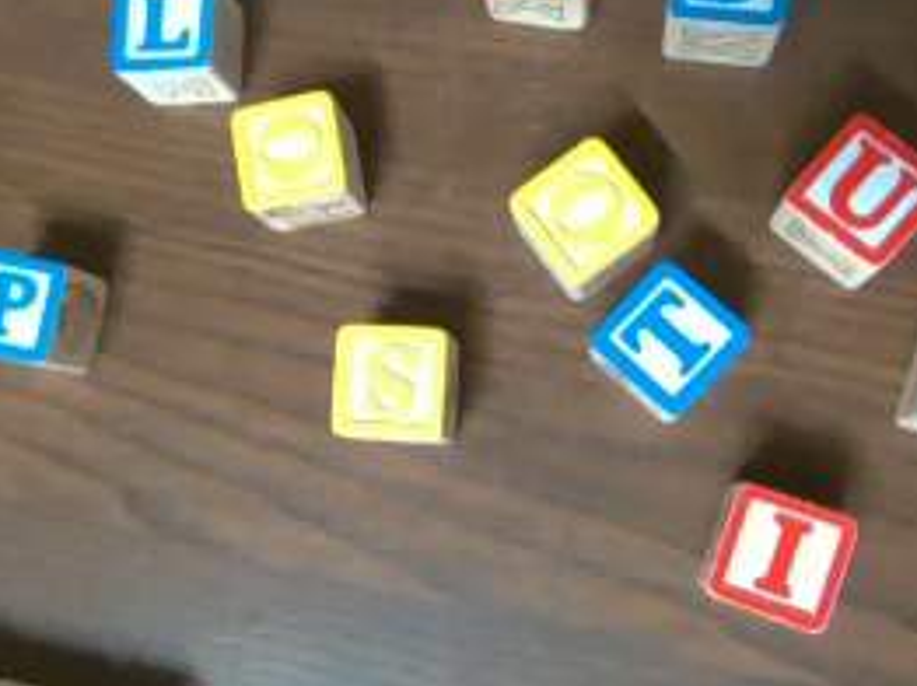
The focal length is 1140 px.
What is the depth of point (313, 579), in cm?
33.3
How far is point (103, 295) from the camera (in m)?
0.352
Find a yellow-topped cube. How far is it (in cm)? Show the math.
Location: (586, 215)
Opposite edges: (537, 255), (635, 181)
Apparent size = sqrt((635 - 537)**2 + (255 - 181)**2) = 123 px
Real size ~ 3.2 cm
Distance = focal length * real size / apparent size = 1140 * 3.2 / 123 = 29.7 cm
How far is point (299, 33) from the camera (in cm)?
35.2
